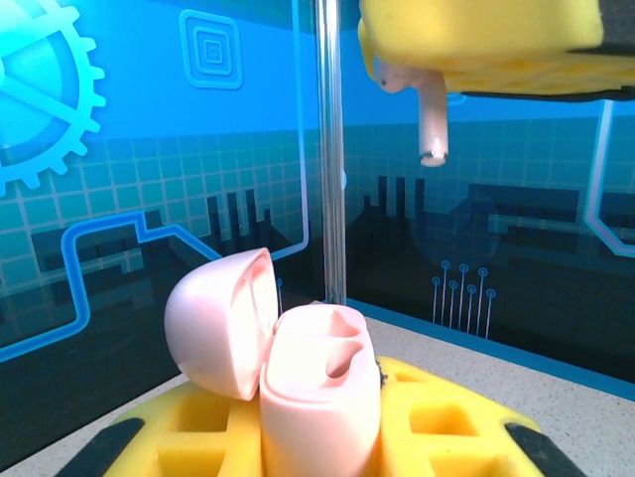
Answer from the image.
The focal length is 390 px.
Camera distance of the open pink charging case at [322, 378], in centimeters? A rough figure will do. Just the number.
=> 6
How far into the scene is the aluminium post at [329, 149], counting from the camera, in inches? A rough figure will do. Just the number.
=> 34
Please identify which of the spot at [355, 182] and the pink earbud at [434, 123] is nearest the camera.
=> pink earbud at [434, 123]
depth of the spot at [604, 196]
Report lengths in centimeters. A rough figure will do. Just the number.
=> 58
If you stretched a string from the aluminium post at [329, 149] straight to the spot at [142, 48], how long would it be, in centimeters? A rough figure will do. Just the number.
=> 43
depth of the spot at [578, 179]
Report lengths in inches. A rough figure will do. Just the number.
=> 23
